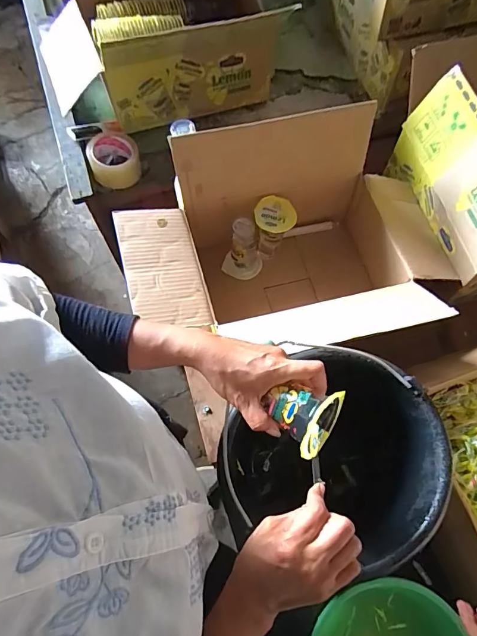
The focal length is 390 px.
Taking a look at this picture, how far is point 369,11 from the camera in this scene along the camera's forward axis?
858 mm

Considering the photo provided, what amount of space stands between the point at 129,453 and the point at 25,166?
75.19 inches

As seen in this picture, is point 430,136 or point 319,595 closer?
point 319,595

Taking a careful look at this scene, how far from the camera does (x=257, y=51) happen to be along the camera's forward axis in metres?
0.828

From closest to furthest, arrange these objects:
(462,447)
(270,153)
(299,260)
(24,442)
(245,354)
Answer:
(24,442) < (245,354) < (462,447) < (270,153) < (299,260)

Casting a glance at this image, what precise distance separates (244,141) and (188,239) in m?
0.175

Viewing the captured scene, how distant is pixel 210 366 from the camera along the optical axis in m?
0.392

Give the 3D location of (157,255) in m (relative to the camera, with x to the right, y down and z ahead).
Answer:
(-0.130, -0.093, 0.662)

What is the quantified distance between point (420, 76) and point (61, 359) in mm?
840

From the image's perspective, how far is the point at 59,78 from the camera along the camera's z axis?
1.049 m

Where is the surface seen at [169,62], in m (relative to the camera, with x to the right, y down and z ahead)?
(-0.127, -0.460, 0.798)

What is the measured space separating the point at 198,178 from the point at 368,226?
32.3 cm

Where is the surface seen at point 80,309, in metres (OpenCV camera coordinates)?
(-0.164, -0.004, 0.418)

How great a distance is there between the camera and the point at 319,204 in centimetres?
80.0

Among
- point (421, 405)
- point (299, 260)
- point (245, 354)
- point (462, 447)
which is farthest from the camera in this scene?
point (299, 260)

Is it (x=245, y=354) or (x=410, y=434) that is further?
(x=410, y=434)

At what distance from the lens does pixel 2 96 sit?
1.952 metres

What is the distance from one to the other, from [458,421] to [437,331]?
214mm

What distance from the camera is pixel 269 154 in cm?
69.0

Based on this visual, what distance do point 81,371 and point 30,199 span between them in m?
1.757

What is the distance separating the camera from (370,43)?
0.906 meters

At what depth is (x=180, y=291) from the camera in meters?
0.638

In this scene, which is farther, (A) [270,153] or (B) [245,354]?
(A) [270,153]
